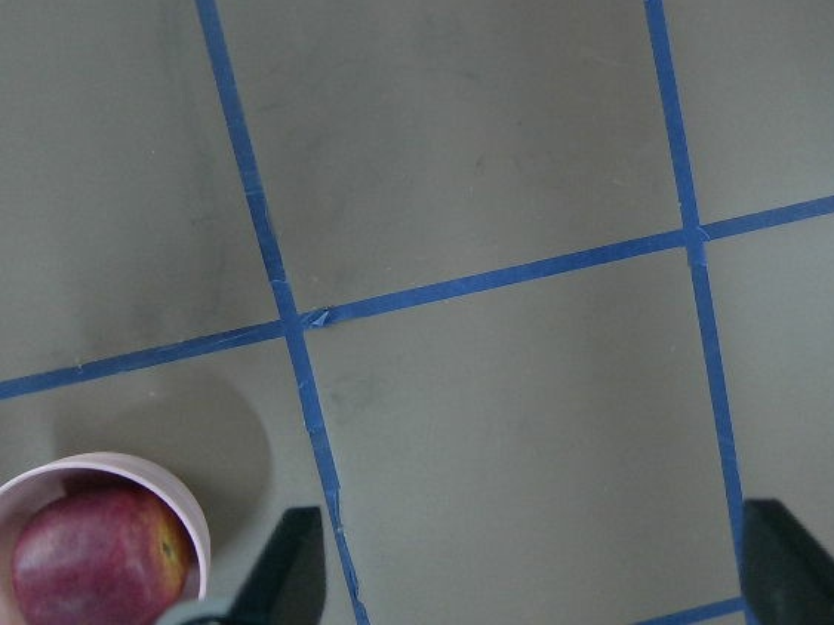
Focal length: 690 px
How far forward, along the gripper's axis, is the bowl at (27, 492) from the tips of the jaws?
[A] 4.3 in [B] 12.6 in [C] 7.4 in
C
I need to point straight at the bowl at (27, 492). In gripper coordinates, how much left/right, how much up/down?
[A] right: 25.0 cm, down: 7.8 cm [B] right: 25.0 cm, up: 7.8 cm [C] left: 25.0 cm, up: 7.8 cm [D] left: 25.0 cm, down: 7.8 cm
D
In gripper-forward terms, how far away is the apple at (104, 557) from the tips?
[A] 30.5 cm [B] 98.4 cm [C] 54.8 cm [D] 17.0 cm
D
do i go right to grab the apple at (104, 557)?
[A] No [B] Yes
A
